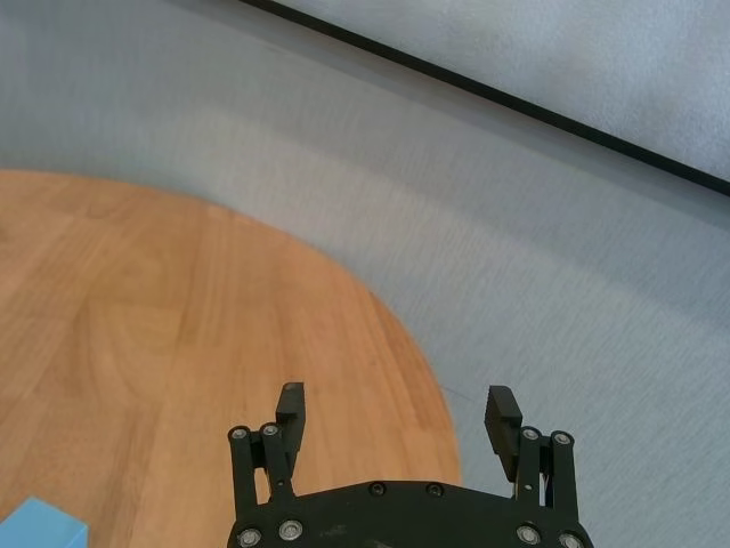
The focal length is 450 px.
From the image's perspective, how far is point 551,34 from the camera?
0.408 metres

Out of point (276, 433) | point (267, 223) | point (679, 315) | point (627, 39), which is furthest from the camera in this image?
point (267, 223)

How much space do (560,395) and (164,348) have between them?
1.551 feet

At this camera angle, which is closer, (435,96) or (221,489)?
(221,489)

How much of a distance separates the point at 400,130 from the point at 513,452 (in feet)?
1.389

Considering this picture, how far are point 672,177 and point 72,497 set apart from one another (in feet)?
1.804

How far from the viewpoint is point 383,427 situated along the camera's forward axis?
0.352 meters

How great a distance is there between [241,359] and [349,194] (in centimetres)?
25.9

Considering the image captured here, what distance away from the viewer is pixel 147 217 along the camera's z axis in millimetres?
507

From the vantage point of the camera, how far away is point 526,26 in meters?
0.411

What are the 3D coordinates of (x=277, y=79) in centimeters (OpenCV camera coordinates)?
(-10.0, -22.7, 51.5)

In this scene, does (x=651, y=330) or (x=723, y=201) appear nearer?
(x=723, y=201)

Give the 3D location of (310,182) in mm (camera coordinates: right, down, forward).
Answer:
(-66, -116, 554)

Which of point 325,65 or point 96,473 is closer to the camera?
point 96,473

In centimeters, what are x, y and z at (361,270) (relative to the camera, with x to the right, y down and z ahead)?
(-0.5, -0.8, 58.1)

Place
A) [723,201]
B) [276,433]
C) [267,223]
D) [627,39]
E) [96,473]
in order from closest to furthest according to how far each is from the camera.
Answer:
[276,433] < [96,473] < [627,39] < [723,201] < [267,223]

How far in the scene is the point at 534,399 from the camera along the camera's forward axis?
584mm

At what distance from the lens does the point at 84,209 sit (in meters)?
0.476

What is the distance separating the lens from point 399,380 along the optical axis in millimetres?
408

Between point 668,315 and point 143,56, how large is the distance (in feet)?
2.263

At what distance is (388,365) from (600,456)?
14.51 inches

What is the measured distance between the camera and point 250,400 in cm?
33.2

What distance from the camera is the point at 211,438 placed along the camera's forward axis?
293 mm
